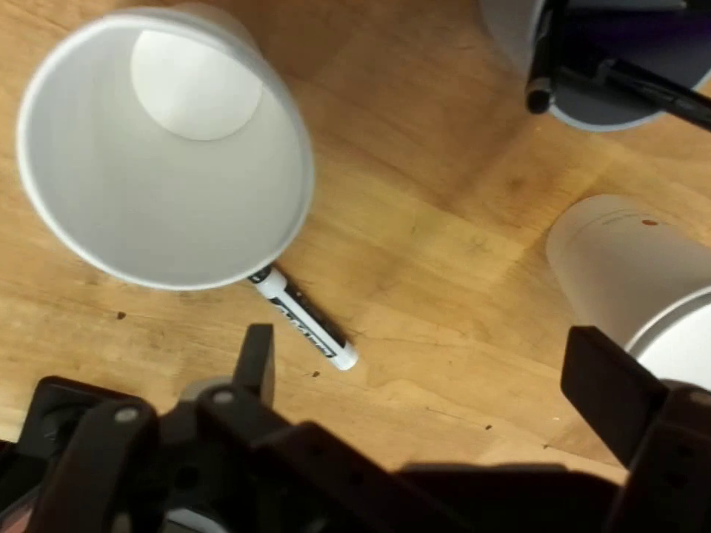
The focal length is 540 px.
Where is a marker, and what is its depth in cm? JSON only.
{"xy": [272, 283], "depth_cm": 32.0}
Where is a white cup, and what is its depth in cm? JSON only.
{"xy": [166, 154], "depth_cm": 25.0}
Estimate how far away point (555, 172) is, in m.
0.31
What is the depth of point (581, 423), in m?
0.45
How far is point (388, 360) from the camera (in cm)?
38.9
